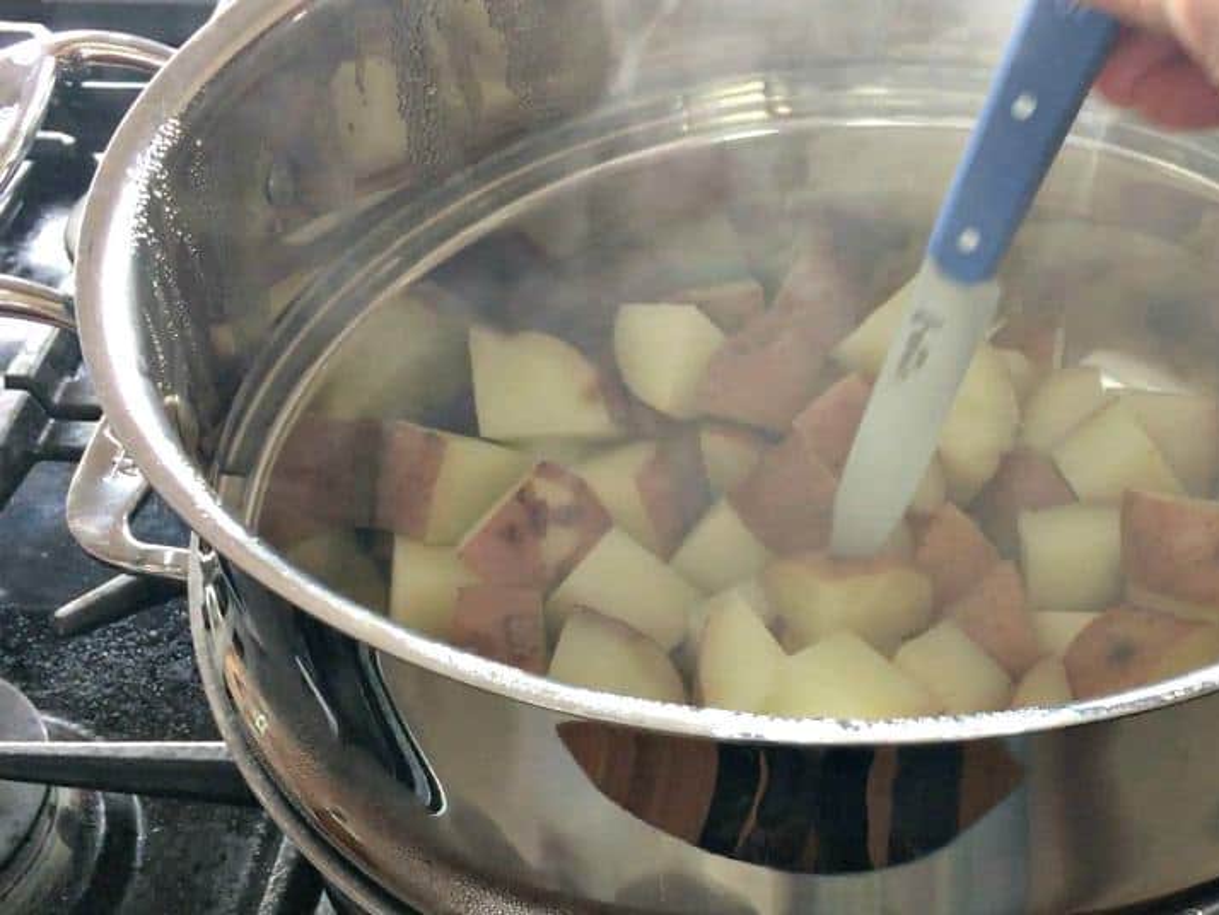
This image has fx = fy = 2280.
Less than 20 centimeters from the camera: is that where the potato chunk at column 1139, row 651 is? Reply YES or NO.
NO
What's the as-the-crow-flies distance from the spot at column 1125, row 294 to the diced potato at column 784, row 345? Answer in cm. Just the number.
9.3
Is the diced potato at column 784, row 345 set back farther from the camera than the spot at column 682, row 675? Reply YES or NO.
YES
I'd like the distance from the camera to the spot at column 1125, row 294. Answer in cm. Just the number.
57.6
